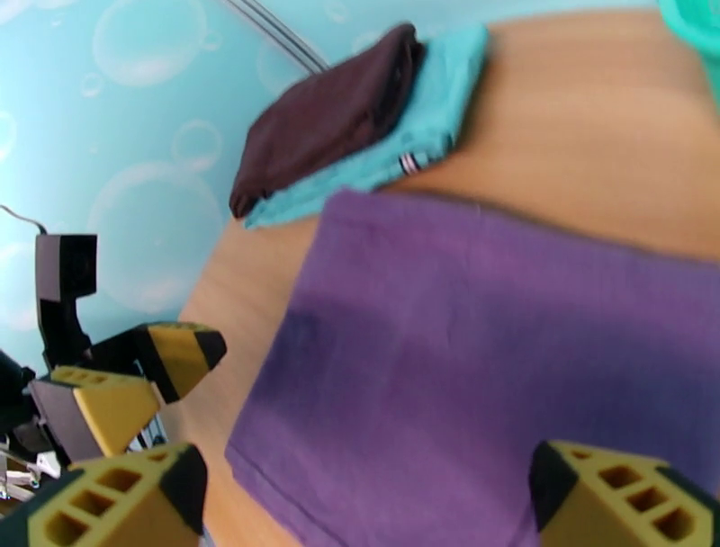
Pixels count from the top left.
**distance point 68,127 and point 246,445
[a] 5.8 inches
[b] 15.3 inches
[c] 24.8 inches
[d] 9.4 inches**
c

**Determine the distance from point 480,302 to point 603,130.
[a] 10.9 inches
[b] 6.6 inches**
b

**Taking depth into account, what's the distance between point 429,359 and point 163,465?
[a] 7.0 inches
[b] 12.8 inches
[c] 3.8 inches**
a

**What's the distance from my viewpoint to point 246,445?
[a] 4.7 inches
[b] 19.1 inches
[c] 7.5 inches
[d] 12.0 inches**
d

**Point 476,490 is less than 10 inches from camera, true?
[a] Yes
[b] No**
a

